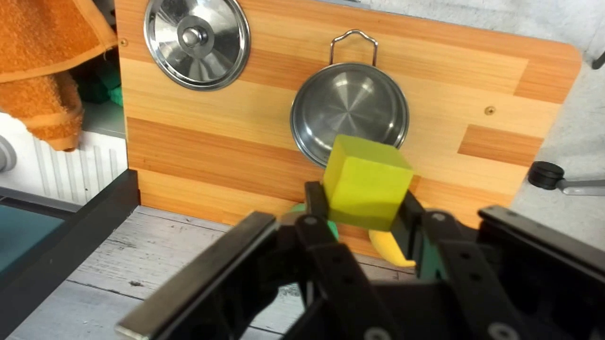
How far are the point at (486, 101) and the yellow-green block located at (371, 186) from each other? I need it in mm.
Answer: 231 mm
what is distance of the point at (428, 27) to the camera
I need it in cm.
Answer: 29.4 cm
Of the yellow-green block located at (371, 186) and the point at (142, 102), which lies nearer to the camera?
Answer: the yellow-green block located at (371, 186)
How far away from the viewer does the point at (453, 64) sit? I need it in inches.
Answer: 12.0 in
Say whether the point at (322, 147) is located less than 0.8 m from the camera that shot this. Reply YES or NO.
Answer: YES
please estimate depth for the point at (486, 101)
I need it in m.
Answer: 0.316 m
